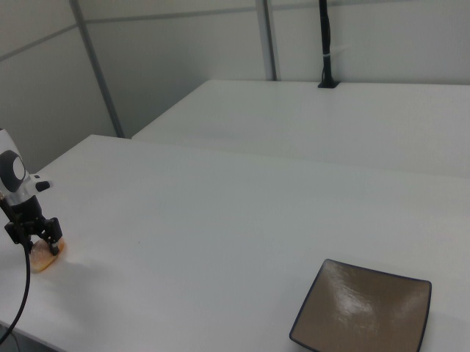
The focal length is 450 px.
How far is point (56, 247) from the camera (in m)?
1.164
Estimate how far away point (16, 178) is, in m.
0.973
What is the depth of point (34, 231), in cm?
112.7
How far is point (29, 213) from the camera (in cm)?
109.5
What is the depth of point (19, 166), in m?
1.003
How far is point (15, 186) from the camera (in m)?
0.979
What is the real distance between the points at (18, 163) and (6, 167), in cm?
4.8
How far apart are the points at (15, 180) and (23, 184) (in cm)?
10.0
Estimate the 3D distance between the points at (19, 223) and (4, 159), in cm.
20.5
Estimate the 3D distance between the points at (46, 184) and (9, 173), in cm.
14.9
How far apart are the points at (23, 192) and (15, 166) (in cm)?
11.0
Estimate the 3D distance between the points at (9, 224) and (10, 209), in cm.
9.1
